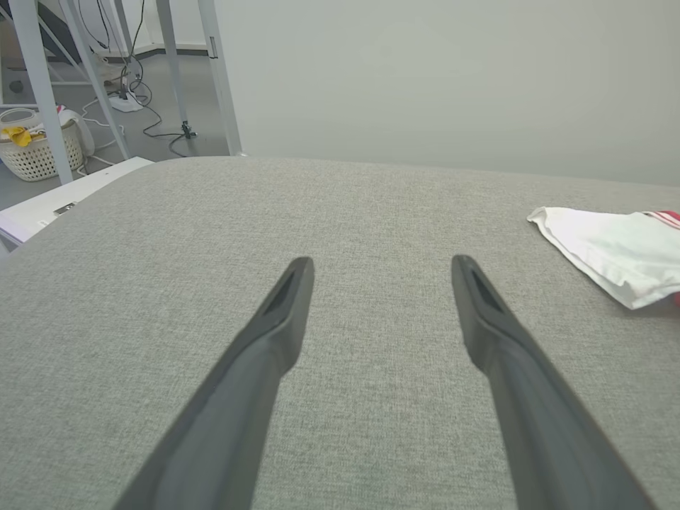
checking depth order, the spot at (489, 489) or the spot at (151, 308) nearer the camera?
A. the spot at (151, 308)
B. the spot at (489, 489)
B.

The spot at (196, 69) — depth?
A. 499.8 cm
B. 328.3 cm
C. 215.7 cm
C.

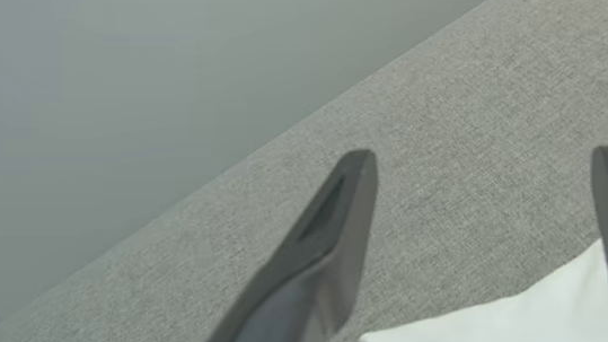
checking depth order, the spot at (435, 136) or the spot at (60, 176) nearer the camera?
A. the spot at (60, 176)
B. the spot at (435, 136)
B.

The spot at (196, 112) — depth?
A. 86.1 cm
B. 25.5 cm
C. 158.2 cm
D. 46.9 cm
D.

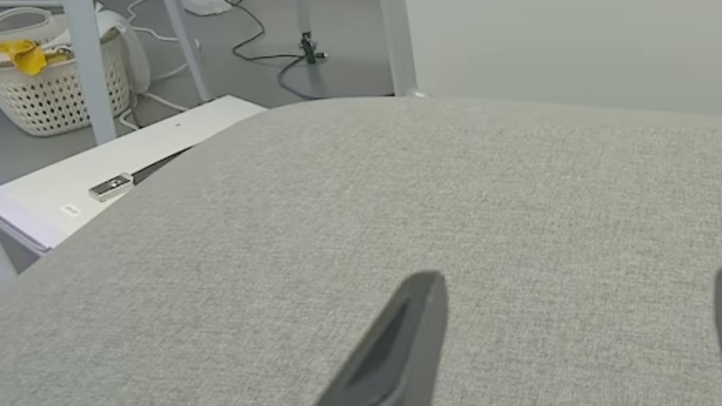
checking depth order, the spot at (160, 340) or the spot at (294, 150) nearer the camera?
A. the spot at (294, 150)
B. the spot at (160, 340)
B.

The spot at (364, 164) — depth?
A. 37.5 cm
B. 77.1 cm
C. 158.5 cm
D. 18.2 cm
A.

